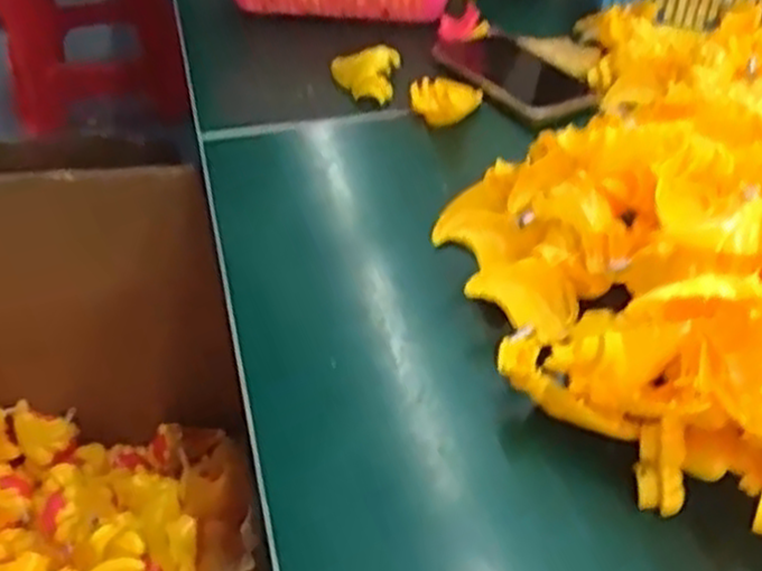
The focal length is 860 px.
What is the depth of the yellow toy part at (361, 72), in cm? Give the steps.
Edges: (330, 65), (401, 65)
Physical size ≈ 5.7 cm
Size in pixels = 401 − 330 = 71 px
Distance = focal length × physical size ÷ size in pixels = 860 × 5.7 ÷ 71 = 69.0 cm
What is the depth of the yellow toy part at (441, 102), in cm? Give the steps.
Edges: (409, 101), (482, 101)
Physical size ≈ 5.6 cm
Size in pixels = 482 − 409 = 73 px
Distance = focal length × physical size ÷ size in pixels = 860 × 5.6 ÷ 73 = 66.0 cm
